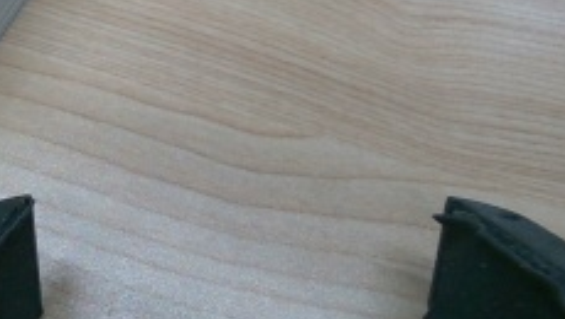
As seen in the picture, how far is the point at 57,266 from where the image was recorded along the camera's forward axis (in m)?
0.10

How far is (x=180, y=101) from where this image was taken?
0.13 m

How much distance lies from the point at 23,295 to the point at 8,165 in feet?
0.15

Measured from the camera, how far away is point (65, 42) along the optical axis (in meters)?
0.13

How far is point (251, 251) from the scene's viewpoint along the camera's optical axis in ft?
0.35

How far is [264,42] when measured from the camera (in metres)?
0.14

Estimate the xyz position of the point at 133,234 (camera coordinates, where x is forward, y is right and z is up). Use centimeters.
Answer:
(10.6, -3.1, -1.5)

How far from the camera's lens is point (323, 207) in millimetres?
116

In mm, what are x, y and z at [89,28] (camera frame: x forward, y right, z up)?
(134, -50, 34)

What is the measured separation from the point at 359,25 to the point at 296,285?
0.07 metres

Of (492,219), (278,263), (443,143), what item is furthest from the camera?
(443,143)

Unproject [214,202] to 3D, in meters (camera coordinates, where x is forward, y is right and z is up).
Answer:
(0.113, -0.015, -0.009)

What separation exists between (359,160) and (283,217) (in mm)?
23

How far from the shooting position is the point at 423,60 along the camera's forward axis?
142 millimetres

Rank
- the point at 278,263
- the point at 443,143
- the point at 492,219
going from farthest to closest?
the point at 443,143 → the point at 278,263 → the point at 492,219

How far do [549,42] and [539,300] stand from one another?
3.89 inches

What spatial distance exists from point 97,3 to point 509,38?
0.11 meters

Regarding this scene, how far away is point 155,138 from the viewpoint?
0.12 m

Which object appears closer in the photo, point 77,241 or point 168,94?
point 77,241

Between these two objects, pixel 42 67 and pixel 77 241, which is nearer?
pixel 77 241

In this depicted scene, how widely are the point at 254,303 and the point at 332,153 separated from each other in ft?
0.13

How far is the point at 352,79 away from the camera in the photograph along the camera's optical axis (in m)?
0.14

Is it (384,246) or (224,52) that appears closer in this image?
(384,246)
